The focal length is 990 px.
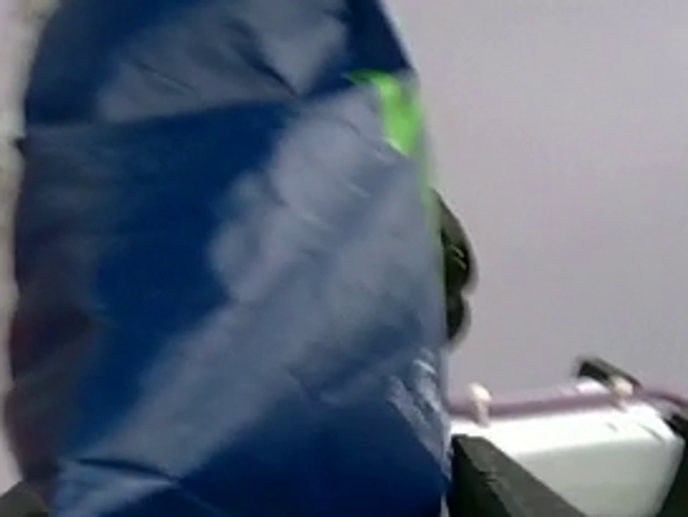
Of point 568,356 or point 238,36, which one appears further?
point 568,356

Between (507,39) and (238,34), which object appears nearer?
(238,34)

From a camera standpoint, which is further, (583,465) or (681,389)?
(681,389)

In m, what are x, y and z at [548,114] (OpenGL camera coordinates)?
(0.160, 0.112, -0.791)

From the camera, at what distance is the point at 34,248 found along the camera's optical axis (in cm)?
11.3

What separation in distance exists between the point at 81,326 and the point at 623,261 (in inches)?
28.84

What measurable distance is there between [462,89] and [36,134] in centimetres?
69.7

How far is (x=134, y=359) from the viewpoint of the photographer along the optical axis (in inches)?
4.24

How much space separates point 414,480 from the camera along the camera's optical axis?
0.129 metres

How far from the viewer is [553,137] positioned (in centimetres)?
79.2

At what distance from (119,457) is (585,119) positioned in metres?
0.733

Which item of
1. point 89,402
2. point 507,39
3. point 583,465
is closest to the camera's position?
point 89,402

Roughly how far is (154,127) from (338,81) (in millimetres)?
26

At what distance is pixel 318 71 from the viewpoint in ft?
0.420

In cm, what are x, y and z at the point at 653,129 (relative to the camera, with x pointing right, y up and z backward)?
(24.3, 10.0, -79.3)

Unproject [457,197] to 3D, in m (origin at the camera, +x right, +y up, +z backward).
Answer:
(0.089, 0.047, -0.793)

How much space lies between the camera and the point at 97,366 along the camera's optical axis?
0.348 feet

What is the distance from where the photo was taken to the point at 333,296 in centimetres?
12.4

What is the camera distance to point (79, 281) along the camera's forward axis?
11.0 cm

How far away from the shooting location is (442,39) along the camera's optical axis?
788mm

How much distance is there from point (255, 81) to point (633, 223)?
0.714 meters

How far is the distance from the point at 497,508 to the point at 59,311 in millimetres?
57

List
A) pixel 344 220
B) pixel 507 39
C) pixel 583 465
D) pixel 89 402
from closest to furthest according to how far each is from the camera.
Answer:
1. pixel 89 402
2. pixel 344 220
3. pixel 583 465
4. pixel 507 39
